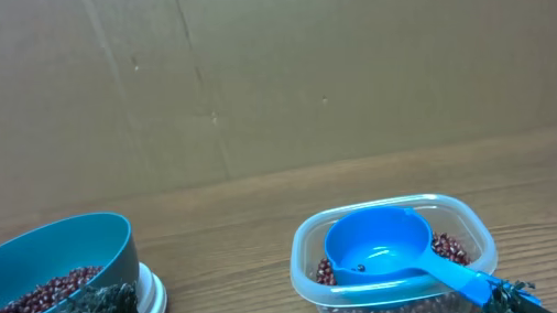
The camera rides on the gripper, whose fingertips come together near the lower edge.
Does the blue bowl at (x=87, y=240) appear on the left or right relative to the tool tip? -> Left.
Quick one: fingertip distance to the white scale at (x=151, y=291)? No need to be exact. -> 312 mm.
Compute the lateral displacement of the blue scoop from the center of the fingertips. No need to be exact. -> Right: 60 mm.
By how much should the gripper move forward to bring its tips level with the blue scoop? No need to be exact. -> 209 mm.
Along the approach axis only, how far from the fingertips to the blue bowl at (x=87, y=240)? No need to be exact. -> 237 mm.
